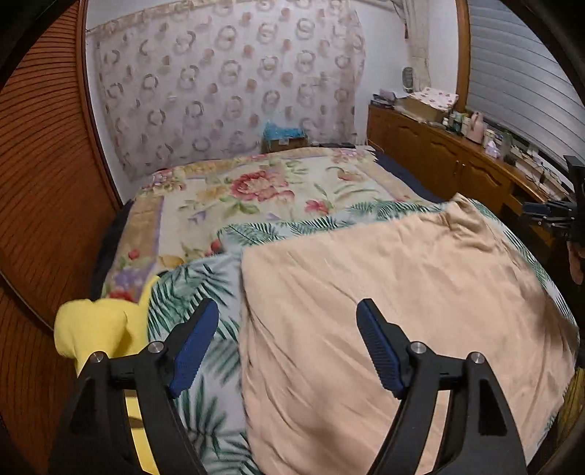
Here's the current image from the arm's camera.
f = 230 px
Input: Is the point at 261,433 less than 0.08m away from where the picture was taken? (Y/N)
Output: N
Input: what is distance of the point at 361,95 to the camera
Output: Somewhere near 1.69m.
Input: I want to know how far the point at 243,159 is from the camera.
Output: The point at 243,159 sits about 1.18m away.
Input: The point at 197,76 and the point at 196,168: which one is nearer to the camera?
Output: I'd say the point at 196,168.
